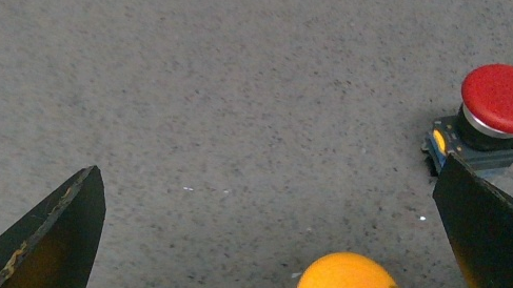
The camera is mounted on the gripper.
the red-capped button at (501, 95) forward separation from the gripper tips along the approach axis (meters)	0.089
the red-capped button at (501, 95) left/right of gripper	right
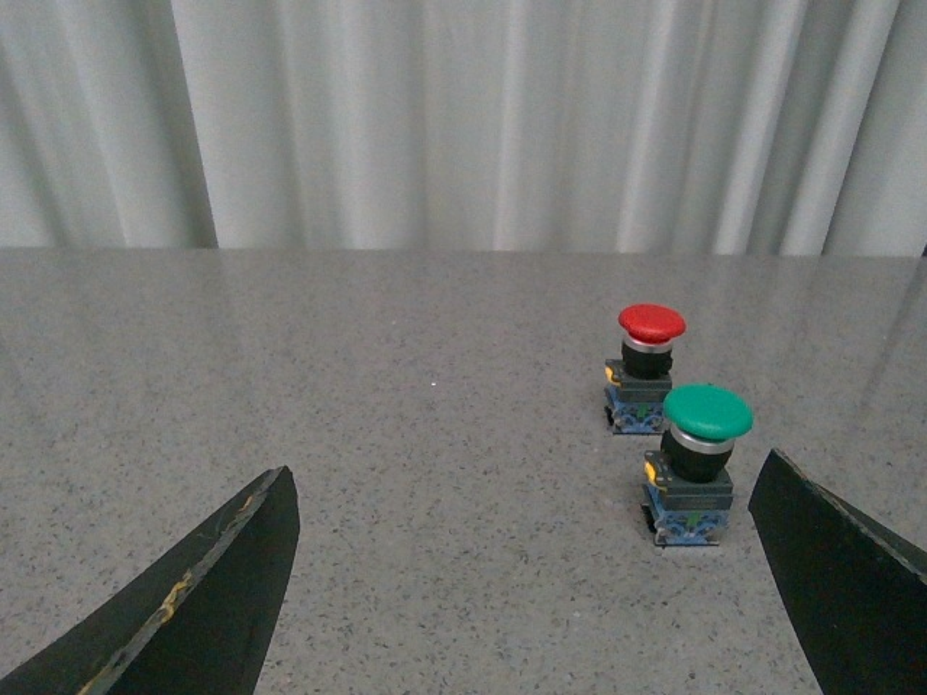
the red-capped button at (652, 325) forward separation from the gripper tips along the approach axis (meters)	0.221
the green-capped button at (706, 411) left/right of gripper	right
